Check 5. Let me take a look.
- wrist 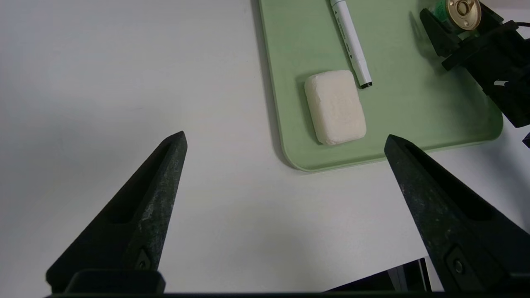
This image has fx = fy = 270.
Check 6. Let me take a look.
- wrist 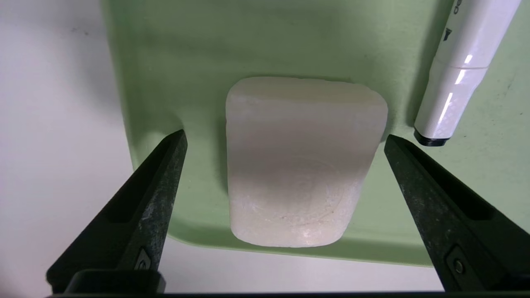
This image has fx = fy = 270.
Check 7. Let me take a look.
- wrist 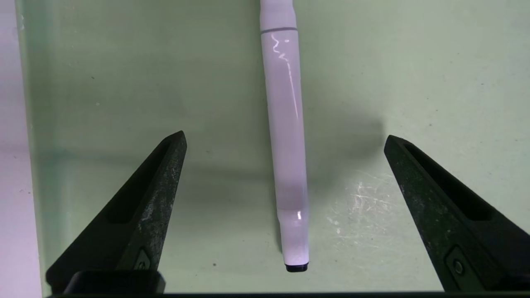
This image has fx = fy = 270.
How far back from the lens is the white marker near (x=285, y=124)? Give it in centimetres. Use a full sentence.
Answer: Looking through the camera, the white marker near (x=285, y=124) is about 12 cm away.
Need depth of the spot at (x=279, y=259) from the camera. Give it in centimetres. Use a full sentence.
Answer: The estimated depth of the spot at (x=279, y=259) from the camera is 15 cm.
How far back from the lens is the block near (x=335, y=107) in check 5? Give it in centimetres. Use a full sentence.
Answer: The estimated depth of the block near (x=335, y=107) in check 5 from the camera is 31 cm.
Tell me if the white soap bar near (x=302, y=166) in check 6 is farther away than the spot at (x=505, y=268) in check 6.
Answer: Yes.
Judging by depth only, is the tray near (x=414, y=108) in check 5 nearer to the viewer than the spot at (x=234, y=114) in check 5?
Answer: No.
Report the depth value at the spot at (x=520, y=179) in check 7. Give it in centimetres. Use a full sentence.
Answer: The distance from the camera to the spot at (x=520, y=179) in check 7 is 14 cm.
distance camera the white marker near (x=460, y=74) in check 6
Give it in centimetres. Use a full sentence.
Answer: The white marker near (x=460, y=74) in check 6 lies at roughly 10 cm from the camera.
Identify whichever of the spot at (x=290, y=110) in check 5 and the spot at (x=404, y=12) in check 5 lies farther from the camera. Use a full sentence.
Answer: Measured from the camera, the farther of the spot at (x=290, y=110) in check 5 and the spot at (x=404, y=12) in check 5 is the spot at (x=404, y=12) in check 5.
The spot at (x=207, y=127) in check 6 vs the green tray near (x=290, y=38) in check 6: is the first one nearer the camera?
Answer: No.
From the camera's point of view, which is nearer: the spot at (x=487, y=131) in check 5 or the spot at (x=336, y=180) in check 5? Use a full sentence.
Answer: Comparing the spot at (x=487, y=131) in check 5 and the spot at (x=336, y=180) in check 5, the smaller distance from the camera belongs to the spot at (x=336, y=180) in check 5.
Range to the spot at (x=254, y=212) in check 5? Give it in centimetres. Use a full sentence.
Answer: Looking through the camera, the spot at (x=254, y=212) in check 5 is about 30 cm away.
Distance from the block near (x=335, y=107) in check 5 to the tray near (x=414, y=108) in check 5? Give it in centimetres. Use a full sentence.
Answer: The distance of the tray near (x=414, y=108) in check 5 from the block near (x=335, y=107) in check 5 is about 15 cm.
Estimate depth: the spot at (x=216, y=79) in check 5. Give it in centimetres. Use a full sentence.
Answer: As far as I can tell, the spot at (x=216, y=79) in check 5 is 30 cm from the camera.
